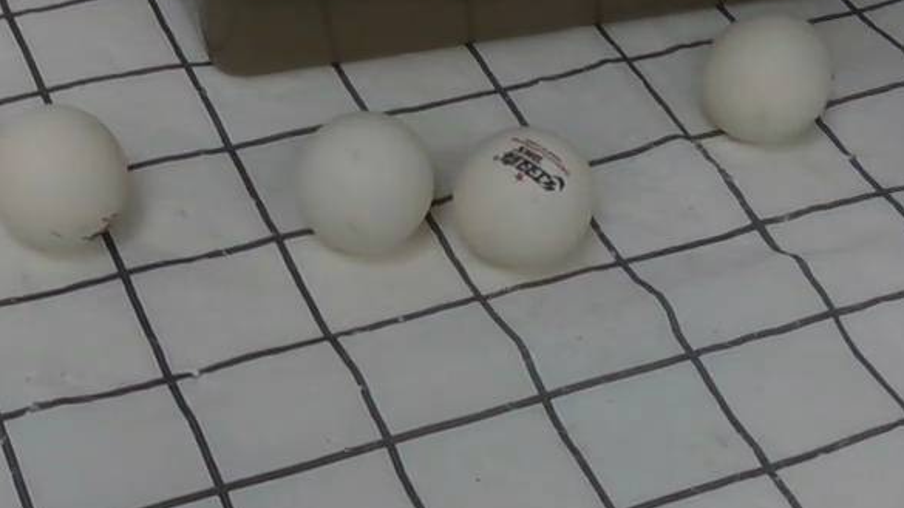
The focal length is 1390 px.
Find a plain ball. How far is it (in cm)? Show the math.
Location: (764, 79)
Edges: (766, 16), (766, 144)
Span in pixels = 144 − 16 = 128 px
True span ≈ 4.0 cm
Distance from the camera = focal length × true span / span in pixels = 1390 × 4.0 / 128 = 43.4 cm
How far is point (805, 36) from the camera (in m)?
0.45
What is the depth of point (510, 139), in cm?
40.8
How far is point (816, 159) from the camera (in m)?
0.46
